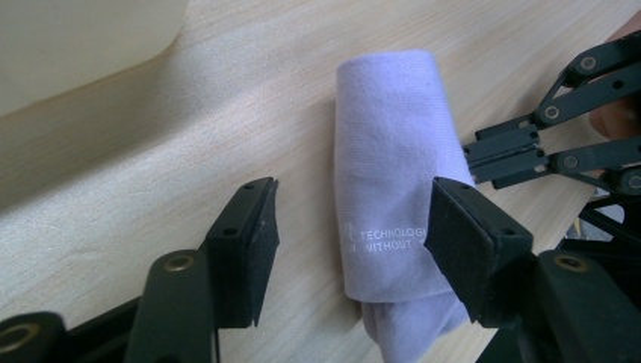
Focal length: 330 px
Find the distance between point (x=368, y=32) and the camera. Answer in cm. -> Around 15.3 cm.
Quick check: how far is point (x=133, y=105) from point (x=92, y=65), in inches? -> approx 0.7 in
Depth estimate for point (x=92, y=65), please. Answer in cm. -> The camera is 8.9 cm from point (x=92, y=65).
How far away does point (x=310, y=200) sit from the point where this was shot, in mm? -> I'd estimate 133 mm.
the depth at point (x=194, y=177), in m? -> It's about 0.113 m away.
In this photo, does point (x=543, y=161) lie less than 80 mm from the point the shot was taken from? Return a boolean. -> False
